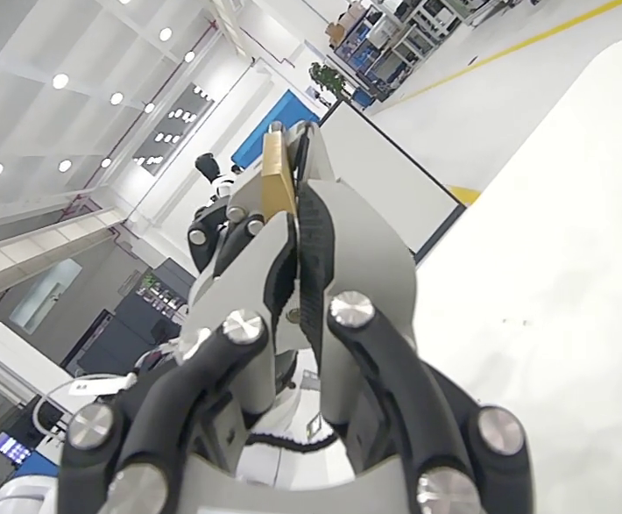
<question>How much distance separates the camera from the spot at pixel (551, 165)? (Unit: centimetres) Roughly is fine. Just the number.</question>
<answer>47</answer>
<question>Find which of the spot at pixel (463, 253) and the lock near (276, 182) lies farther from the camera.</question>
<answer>spot at pixel (463, 253)</answer>
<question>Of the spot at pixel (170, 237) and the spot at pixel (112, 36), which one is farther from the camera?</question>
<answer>spot at pixel (170, 237)</answer>
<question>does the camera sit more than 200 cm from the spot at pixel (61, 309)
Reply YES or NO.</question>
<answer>YES.</answer>
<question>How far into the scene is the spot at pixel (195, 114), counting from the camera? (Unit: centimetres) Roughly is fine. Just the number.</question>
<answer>612</answer>
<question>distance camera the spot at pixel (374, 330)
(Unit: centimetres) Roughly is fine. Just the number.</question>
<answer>9</answer>
